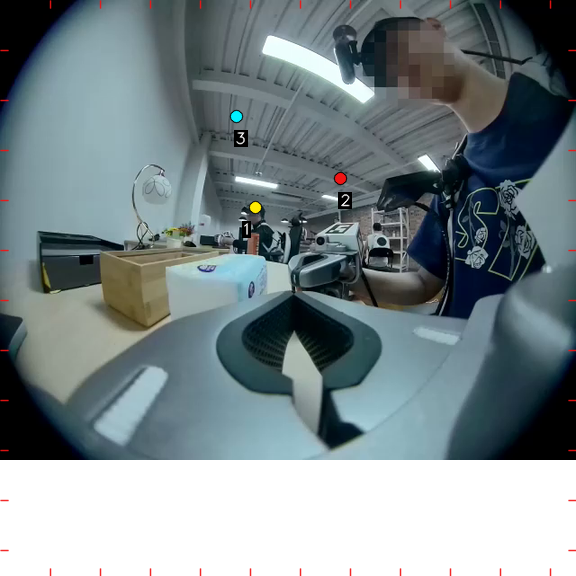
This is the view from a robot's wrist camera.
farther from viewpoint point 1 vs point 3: Point 3.
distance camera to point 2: 375 cm.
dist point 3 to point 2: 311 cm.
